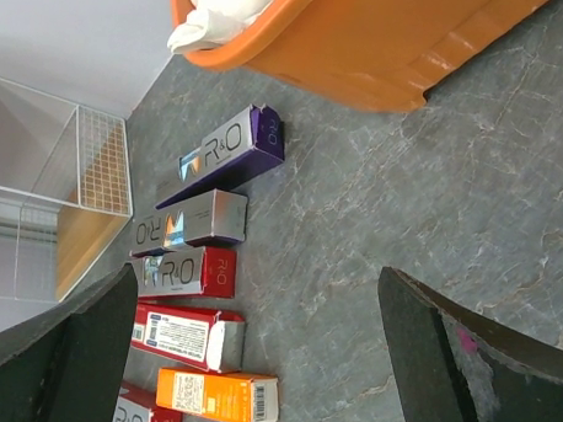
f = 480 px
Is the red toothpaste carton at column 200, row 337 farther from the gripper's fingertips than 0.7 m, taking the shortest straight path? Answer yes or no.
no

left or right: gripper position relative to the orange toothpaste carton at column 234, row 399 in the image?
right

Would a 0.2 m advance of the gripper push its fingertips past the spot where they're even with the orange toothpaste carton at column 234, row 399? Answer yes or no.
yes

